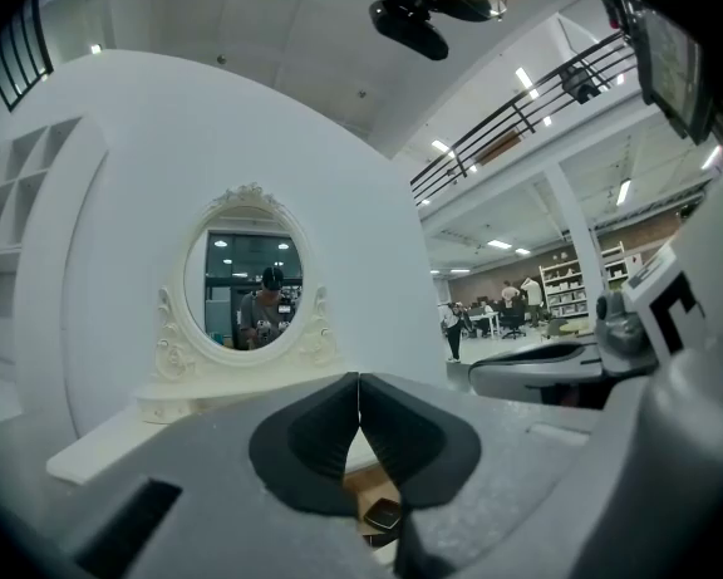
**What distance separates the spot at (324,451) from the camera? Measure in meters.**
Its depth is about 0.072 m.

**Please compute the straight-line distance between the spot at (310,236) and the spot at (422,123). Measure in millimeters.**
It's about 4385 mm.

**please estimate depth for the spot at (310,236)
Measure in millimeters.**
792 mm or so.

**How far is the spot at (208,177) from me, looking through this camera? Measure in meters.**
Its depth is about 0.596 m.

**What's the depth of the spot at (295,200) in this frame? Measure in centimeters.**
The spot at (295,200) sits about 78.6 cm away.

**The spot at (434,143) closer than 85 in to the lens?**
nope

